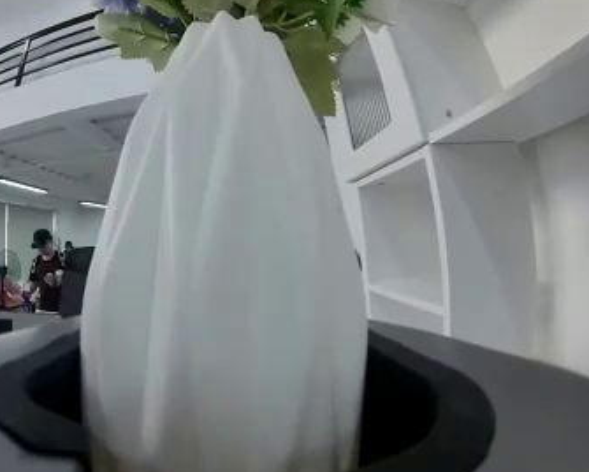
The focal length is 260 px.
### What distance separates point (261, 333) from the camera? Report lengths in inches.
2.4in

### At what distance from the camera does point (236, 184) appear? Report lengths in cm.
6.3cm

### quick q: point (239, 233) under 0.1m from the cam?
yes

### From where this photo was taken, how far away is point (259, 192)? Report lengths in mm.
65mm

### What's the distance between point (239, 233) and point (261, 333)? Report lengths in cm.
2.4cm

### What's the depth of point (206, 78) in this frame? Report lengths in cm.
6.9cm

